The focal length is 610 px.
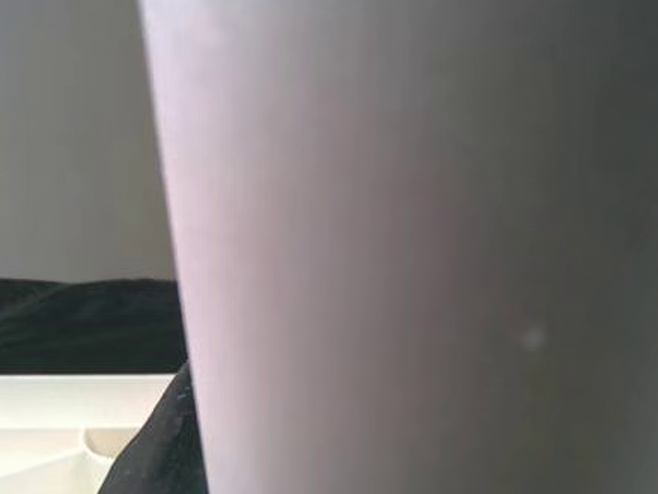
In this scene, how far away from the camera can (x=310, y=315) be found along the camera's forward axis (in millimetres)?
49

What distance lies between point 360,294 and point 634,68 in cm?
2.4

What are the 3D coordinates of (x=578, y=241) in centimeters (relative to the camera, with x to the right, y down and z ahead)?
(1.8, 0.0, 4.4)

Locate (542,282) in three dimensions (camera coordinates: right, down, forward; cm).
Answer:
(1.6, 0.3, 4.5)

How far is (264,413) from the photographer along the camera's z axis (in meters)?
0.06

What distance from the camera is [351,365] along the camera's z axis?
0.162 ft

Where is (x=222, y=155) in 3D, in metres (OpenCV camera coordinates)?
(-0.009, -0.007, 0.050)

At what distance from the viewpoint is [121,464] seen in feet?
0.22

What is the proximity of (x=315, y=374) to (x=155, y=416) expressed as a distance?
0.098 feet

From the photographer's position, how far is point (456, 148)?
4.2 cm

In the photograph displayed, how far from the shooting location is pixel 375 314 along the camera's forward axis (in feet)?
0.15

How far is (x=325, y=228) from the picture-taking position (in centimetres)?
4.6

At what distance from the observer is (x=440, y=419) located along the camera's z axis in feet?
0.16

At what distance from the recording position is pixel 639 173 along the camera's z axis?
4.3 cm
